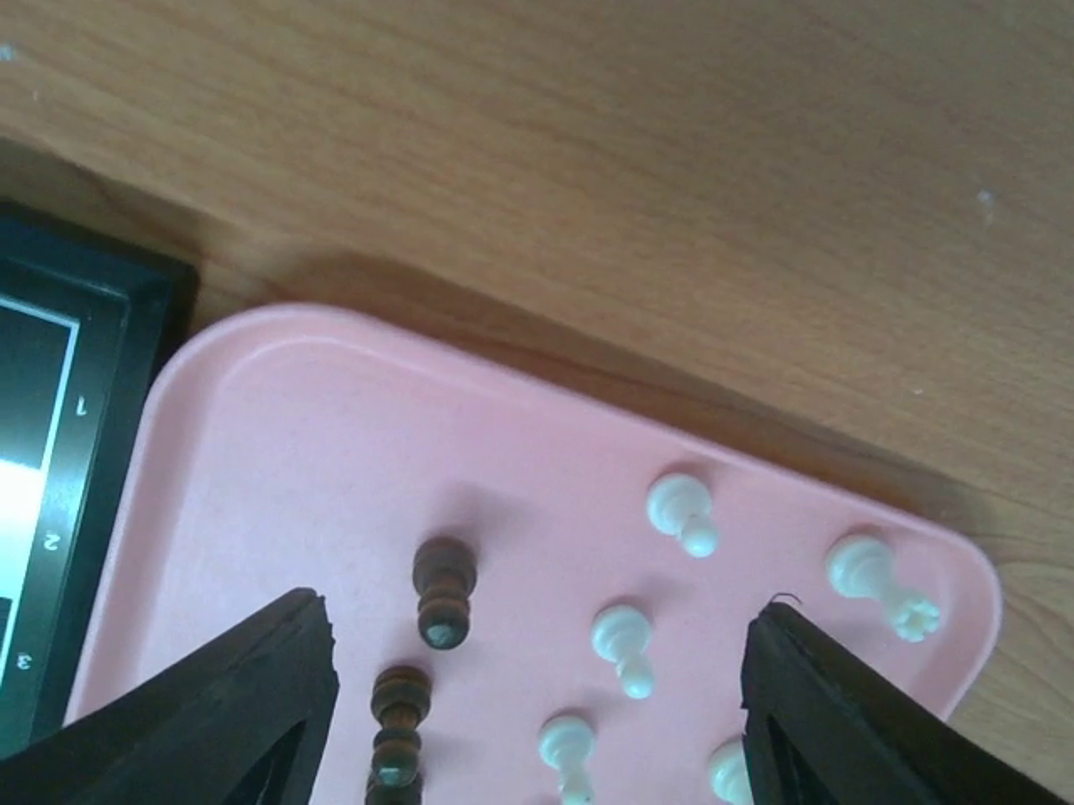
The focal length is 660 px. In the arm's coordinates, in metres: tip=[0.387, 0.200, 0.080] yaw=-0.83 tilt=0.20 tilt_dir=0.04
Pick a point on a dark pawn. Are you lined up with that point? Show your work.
Dark pawn: pixel (445, 562)
Spot straight below the gripper: (512, 464)
Gap right in the picture ≈ -0.017 m
Gap up in the picture ≈ -0.021 m
Picture right, in the arm's axes = (cos(yaw), sin(yaw)) = (cos(-0.83), sin(-0.83)) = (0.675, -0.738)
Picture up, in the arm's axes = (-sin(yaw), cos(yaw)) = (0.738, 0.675)
Move = gap right * picture right + gap up * picture up = -0.017 * (0.675, -0.738) + (-0.021) * (0.738, 0.675) = (-0.027, -0.002) m
New position = tip + move = (0.387, 0.200) + (-0.027, -0.002) = (0.360, 0.198) m
Distance to move = sqrt((-0.027)^2 + (-0.002)^2) = 0.027 m
Lined up (within 0.02 m)? 0.027 >= 0.02, so no
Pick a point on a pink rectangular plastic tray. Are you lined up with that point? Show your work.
Pink rectangular plastic tray: pixel (314, 440)
Spot straight below the gripper: (512, 464)
Gap right in the picture ≈ -0.046 m
Gap up in the picture ≈ 0.008 m
Picture right, in the arm's axes = (cos(yaw), sin(yaw)) = (cos(-0.83), sin(-0.83)) = (0.675, -0.738)
Picture up, in the arm's axes = (-sin(yaw), cos(yaw)) = (0.738, 0.675)
Move = gap right * picture right + gap up * picture up = -0.046 * (0.675, -0.738) + 0.008 * (0.738, 0.675) = (-0.025, 0.039) m
New position = tip + move = (0.387, 0.200) + (-0.025, 0.039) = (0.362, 0.239) m
Distance to move = sqrt((-0.025)^2 + 0.039^2) = 0.046 m
Lined up (within 0.02 m)? 0.046 >= 0.02, so no
